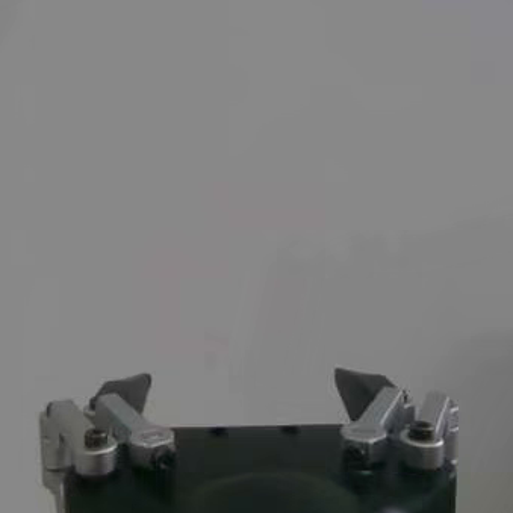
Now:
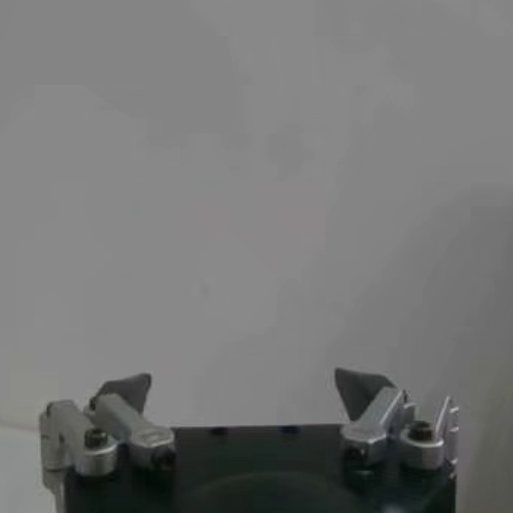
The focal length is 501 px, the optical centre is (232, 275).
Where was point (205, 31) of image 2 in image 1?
[183, 160]
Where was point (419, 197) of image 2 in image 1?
[433, 341]
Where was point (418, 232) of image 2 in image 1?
[432, 382]
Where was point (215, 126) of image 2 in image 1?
[193, 264]
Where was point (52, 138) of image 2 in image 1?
[5, 280]
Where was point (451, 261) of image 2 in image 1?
[474, 415]
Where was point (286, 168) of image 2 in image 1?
[276, 311]
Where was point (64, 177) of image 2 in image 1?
[17, 325]
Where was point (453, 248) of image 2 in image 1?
[475, 400]
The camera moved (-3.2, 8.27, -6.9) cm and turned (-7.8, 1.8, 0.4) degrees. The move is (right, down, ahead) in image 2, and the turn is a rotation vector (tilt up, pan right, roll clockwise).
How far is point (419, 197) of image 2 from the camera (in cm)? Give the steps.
In image 1: (433, 341)
Lens distortion: small
Corrected for the turn = (433, 341) rotated by (7.8, -1.8, -0.4) degrees = (414, 271)
Parallax in y = 271 - 197 = 74 px
Pixels from centre = 271 - 275 = -4 px
Depth = (focal length × move down - pixels from centre × move ahead) / parallax = (501 × 8.27 - (-4) × (-6.9)) / 74 = (4143.27 - 27.6) / 74 = 4115.67 / 74 = 55.6 cm
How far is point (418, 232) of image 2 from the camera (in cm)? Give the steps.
In image 1: (432, 382)
Lens distortion: small
Corrected for the turn = (432, 382) rotated by (7.8, -1.8, -0.4) degrees = (411, 310)
Parallax in y = 310 - 232 = 78 px
Pixels from centre = 310 - 275 = 35 px
Depth = (focal length × move down - pixels from centre × move ahead) / parallax = (501 × 8.27 - 35 × (-6.9)) / 78 = (4143.27 - (-241.5)) / 78 = 4384.77 / 78 = 56.2 cm
